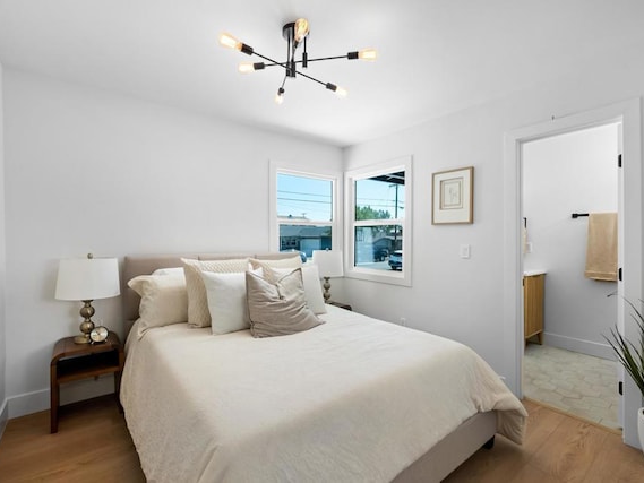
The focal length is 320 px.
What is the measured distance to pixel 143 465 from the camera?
1.51 meters

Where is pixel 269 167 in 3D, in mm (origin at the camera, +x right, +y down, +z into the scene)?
(-568, -811, 3572)

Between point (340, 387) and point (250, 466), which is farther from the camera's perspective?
point (340, 387)

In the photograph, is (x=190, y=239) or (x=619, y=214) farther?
(x=190, y=239)

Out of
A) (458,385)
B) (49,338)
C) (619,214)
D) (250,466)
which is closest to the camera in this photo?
(250,466)

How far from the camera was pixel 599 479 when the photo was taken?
5.55ft

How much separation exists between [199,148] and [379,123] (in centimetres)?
181

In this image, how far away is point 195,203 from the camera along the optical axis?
3.09 metres

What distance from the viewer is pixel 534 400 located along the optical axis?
2.52 meters

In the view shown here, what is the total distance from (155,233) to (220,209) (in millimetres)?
630

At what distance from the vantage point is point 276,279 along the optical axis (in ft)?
8.15

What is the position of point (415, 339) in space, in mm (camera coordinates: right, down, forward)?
(577, 602, 1951)

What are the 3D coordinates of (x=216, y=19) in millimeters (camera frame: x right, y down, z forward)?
(-571, -1209, 1775)

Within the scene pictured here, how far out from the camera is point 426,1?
1.60m

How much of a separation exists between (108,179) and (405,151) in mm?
2770

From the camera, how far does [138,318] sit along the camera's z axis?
8.62 feet

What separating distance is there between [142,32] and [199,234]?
1.68 meters

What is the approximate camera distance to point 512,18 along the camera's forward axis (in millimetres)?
1703

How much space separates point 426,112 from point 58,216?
3.18 metres

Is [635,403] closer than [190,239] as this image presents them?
Yes

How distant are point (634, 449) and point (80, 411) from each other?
12.3ft

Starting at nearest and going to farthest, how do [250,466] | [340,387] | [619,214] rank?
[250,466]
[340,387]
[619,214]

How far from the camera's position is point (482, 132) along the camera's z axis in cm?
274
